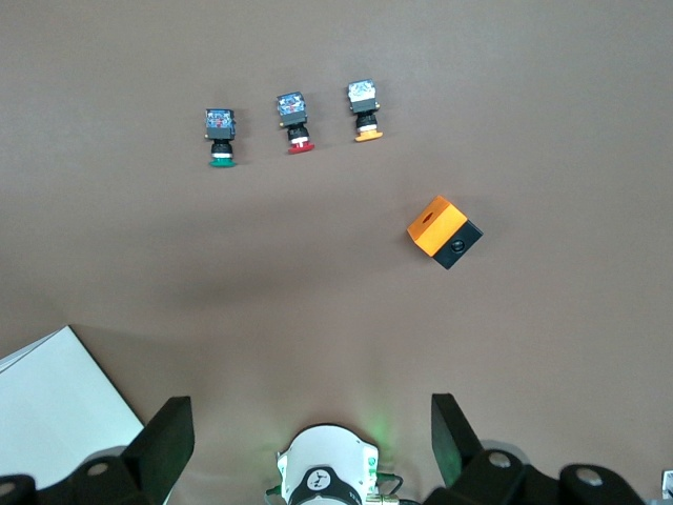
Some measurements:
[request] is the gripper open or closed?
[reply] open
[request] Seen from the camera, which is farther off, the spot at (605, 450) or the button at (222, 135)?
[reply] the spot at (605, 450)
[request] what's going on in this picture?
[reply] three small switch-like parts with green, red and yellow ends are lined up on a plain greyish-brown surface, with an orange and black block nearby and black gripper fingers at the bottom edge.
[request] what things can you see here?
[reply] three colored-end switch parts, an orange and black block, a white board-like thing, a white and black device, black gripper fingers
